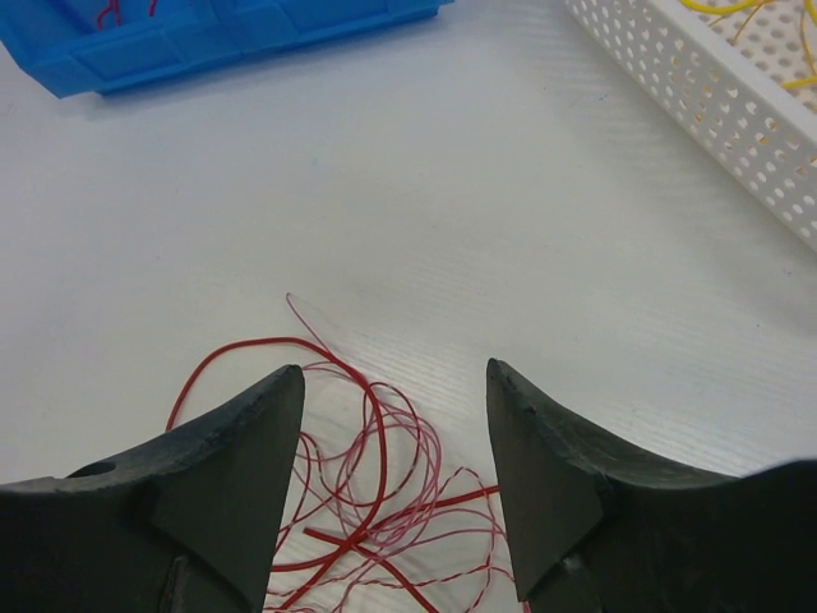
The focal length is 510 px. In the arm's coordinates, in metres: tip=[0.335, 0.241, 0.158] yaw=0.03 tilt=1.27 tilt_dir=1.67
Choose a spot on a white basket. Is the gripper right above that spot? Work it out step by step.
White basket: at (733, 109)
Going straight down, the gripper lands at: (453, 436)
Gap right in the picture ≈ 0.143 m
Gap up in the picture ≈ 0.130 m
Picture right, in the arm's axes = (cos(yaw), sin(yaw)) = (cos(0.03), sin(0.03)) = (1.000, 0.030)
Picture up, in the arm's axes = (-sin(yaw), cos(yaw)) = (-0.030, 1.000)
Move = gap right × picture right + gap up × picture up = 0.143 × (1.000, 0.030) + 0.130 × (-0.030, 1.000) = (0.139, 0.134) m
Target = tip + move = (0.335, 0.241) + (0.139, 0.134) = (0.474, 0.375) m
Distance to move = √(0.139² + 0.134²) = 0.193 m
Lined up (within 0.02 m)? 0.193 ≥ 0.02, so no
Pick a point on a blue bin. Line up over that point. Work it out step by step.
Blue bin: at (78, 45)
Going straight down, the gripper lands at: (453, 436)
Gap right in the picture ≈ -0.237 m
Gap up in the picture ≈ 0.260 m
Picture right, in the arm's axes = (cos(yaw), sin(yaw)) = (cos(0.03), sin(0.03)) = (1.000, 0.030)
Picture up, in the arm's axes = (-sin(yaw), cos(yaw)) = (-0.030, 1.000)
Move = gap right × picture right + gap up × picture up = -0.237 × (1.000, 0.030) + 0.260 × (-0.030, 1.000) = (-0.245, 0.253) m
Target = tip + move = (0.335, 0.241) + (-0.245, 0.253) = (0.090, 0.494) m
Distance to move = √((-0.245)² + 0.253²) = 0.352 m
Already lined up (within 0.02 m)? 0.352 ≥ 0.02, so no
